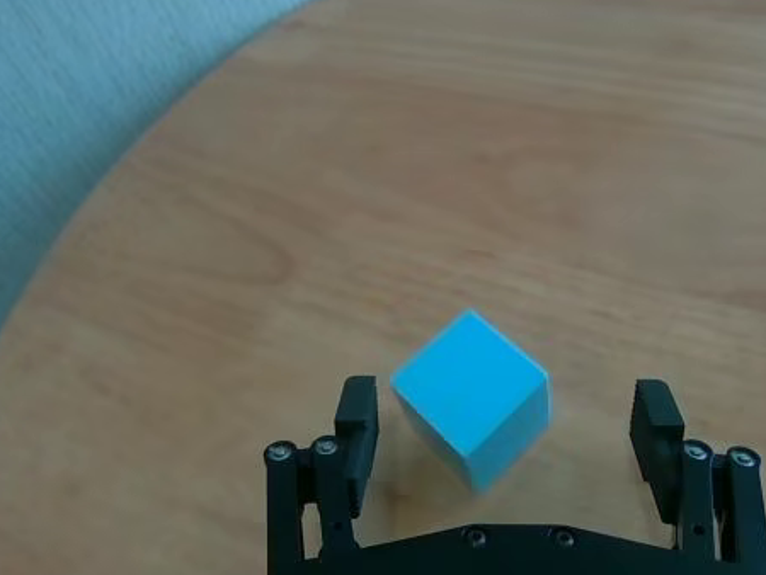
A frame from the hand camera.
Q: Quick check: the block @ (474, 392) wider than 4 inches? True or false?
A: false
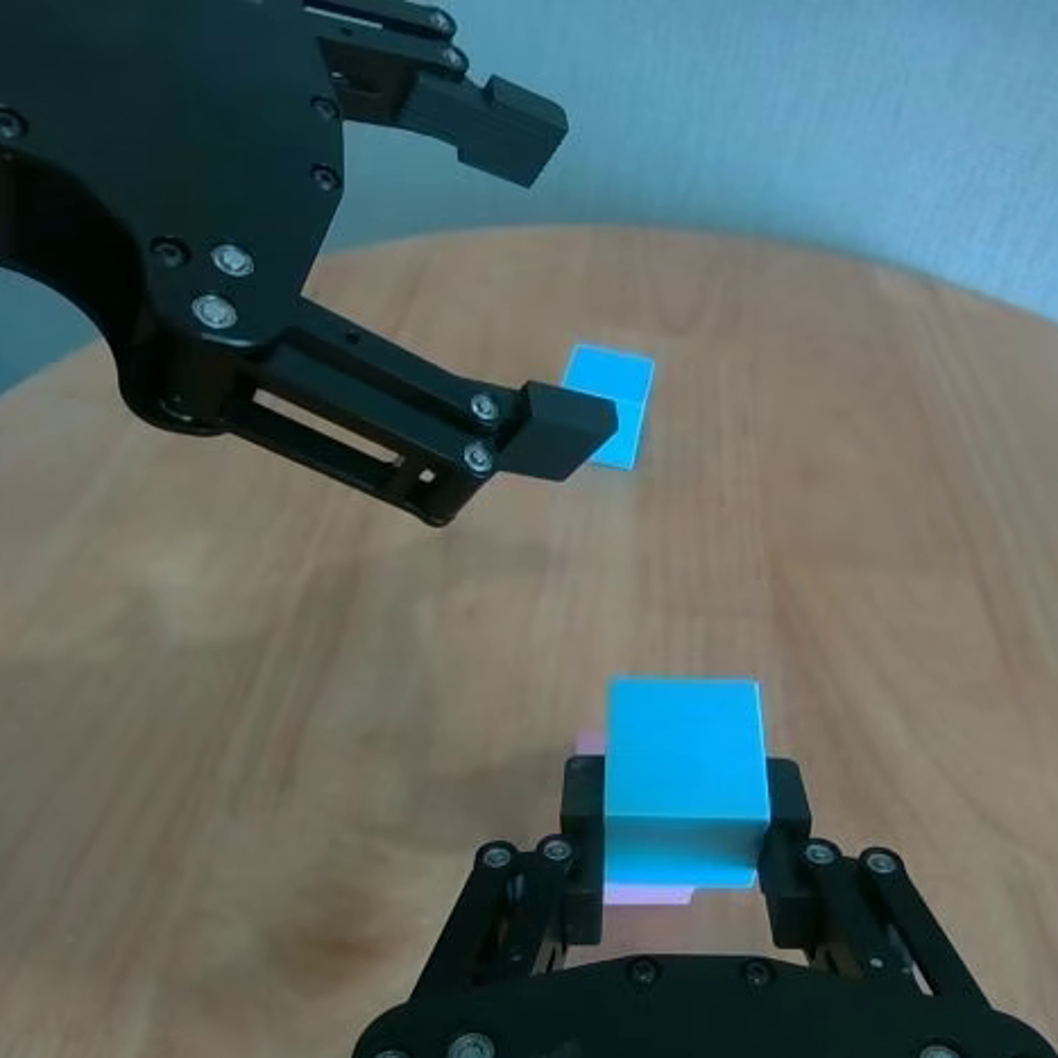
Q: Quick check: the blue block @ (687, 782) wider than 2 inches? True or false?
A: false
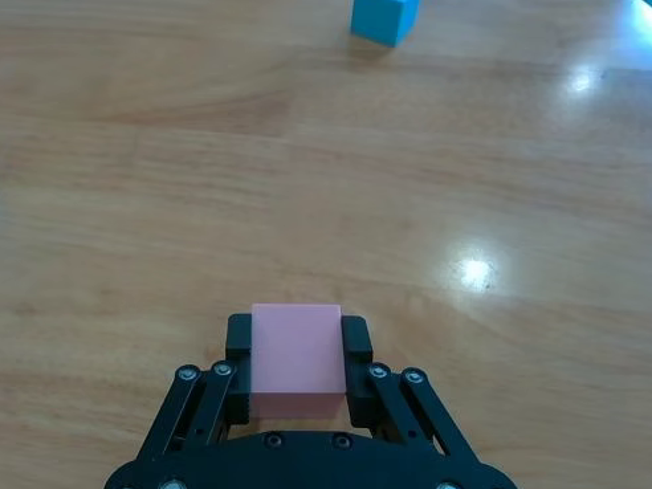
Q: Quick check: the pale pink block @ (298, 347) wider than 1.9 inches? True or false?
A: false
